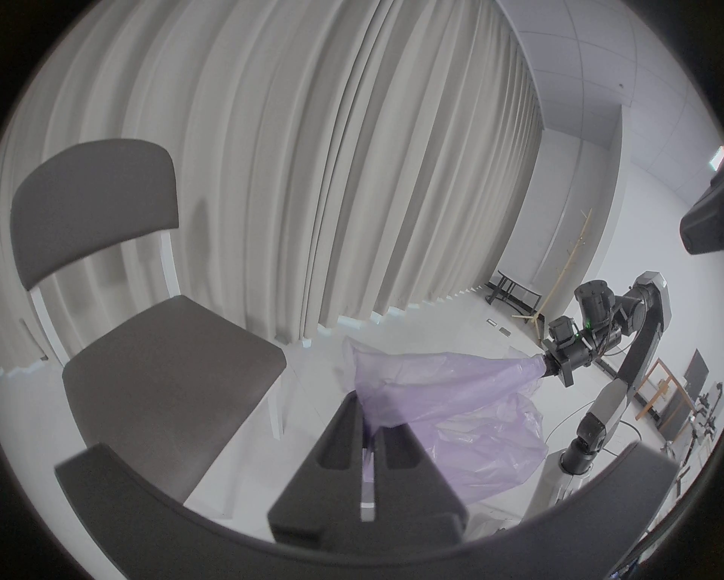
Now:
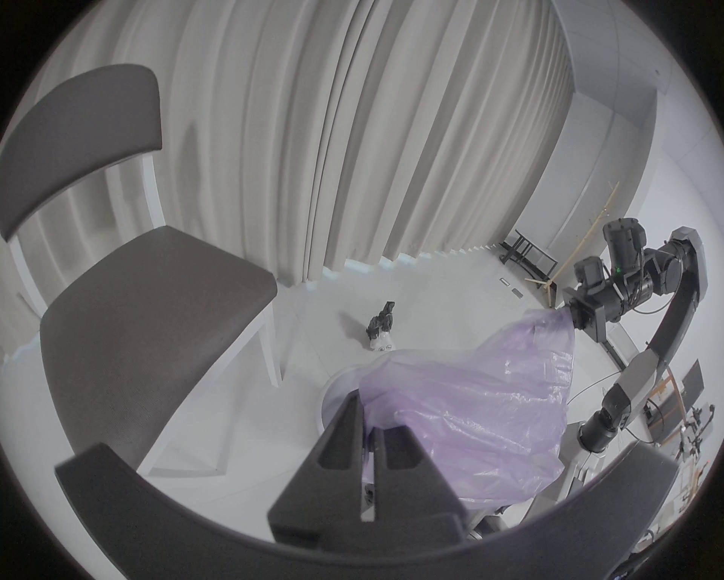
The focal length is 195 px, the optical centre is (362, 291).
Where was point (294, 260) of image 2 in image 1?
[291, 320]
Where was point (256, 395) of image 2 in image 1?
[259, 446]
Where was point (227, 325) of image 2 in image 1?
[250, 393]
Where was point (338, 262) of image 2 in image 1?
[331, 319]
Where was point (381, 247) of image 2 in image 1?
[371, 302]
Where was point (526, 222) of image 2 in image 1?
[508, 261]
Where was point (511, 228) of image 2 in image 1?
[494, 269]
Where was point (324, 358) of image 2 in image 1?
[322, 411]
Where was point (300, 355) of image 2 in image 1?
[299, 410]
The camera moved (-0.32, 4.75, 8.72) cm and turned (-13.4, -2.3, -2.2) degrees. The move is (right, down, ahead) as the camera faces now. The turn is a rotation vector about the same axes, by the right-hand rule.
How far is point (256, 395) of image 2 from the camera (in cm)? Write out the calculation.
Match in image 1: (259, 446)
Lens distortion: too large to triangulate
Depth ~ 51.8 cm
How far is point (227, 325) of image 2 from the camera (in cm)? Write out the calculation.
Match in image 1: (250, 393)
Lens distortion: too large to triangulate
Depth ~ 21.1 cm
